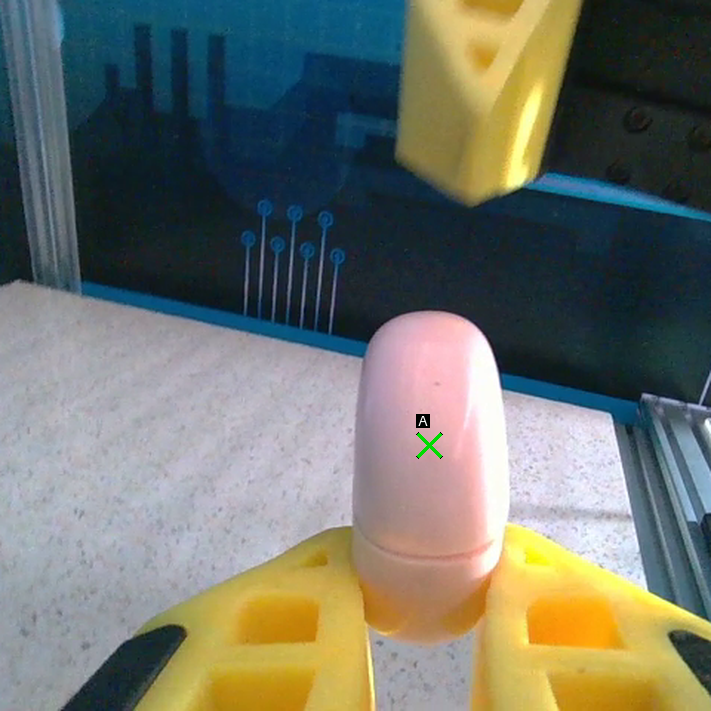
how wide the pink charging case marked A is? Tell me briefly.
Close to 1.9 cm.
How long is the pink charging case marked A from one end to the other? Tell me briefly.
Looks like 4.3 cm.
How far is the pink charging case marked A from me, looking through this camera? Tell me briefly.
About 6.9 cm.
